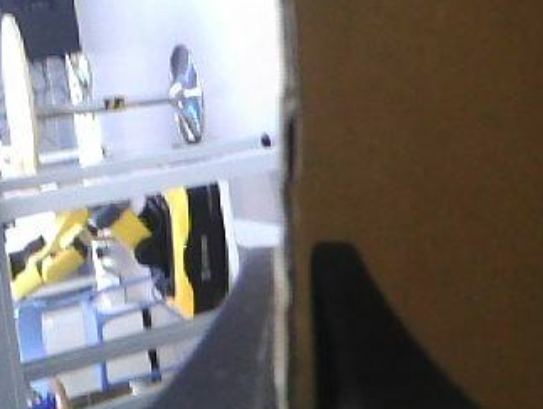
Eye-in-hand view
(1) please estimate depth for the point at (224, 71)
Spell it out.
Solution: Three hundred fifty centimetres
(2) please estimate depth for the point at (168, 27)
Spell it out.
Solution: Four hundred ten centimetres
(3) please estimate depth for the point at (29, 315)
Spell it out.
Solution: Five hundred nineteen centimetres
